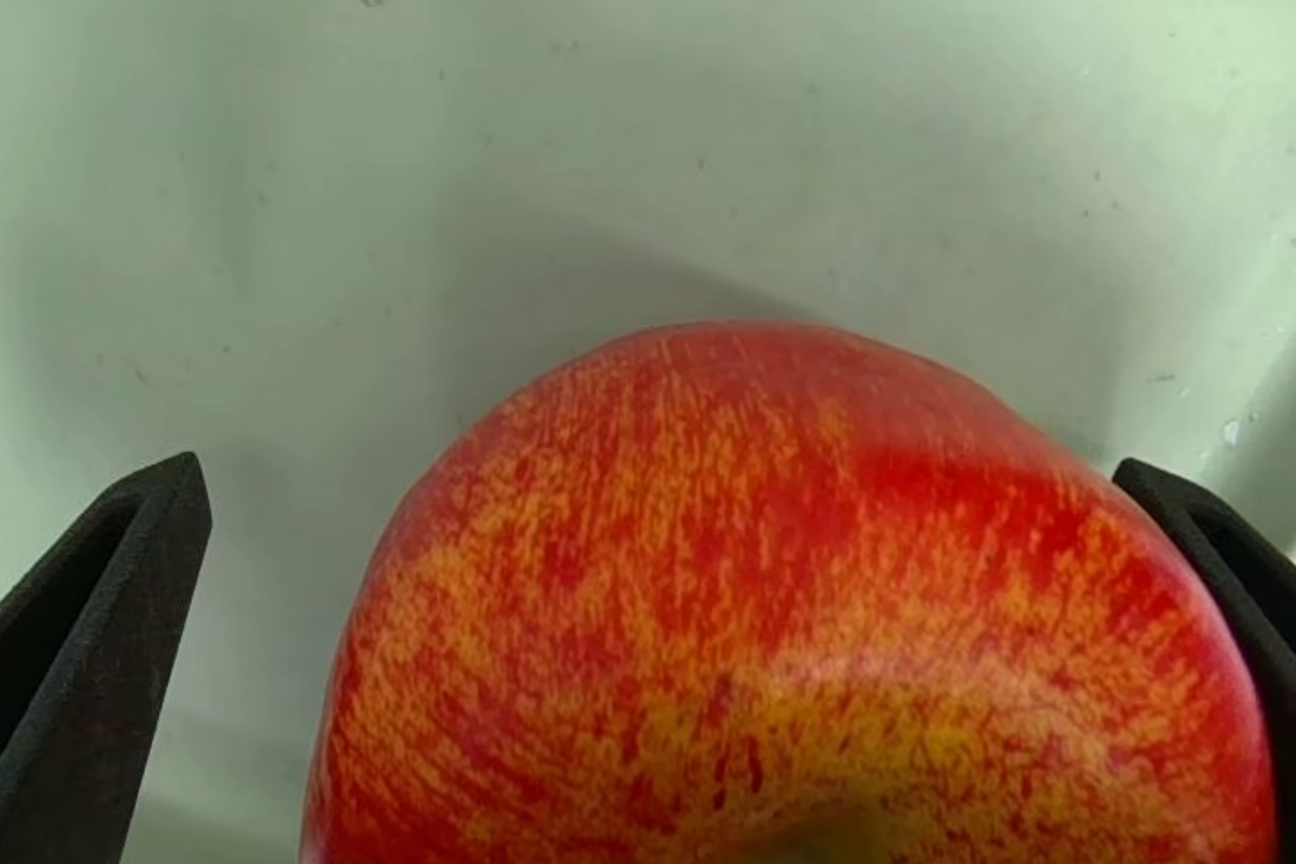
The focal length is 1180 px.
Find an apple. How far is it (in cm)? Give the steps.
Location: (781, 761)
Opposite edges: (318, 743), (1269, 758)
Size in pixels = √((1269 - 318)² + (758 - 743)²) = 951 px
Real size ≈ 6.5 cm
Depth = focal length × real size / size in pixels = 1180 × 6.5 / 951 = 8.1 cm
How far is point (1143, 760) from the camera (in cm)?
7.4
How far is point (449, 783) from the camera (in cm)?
7.6
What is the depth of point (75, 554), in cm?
10.0
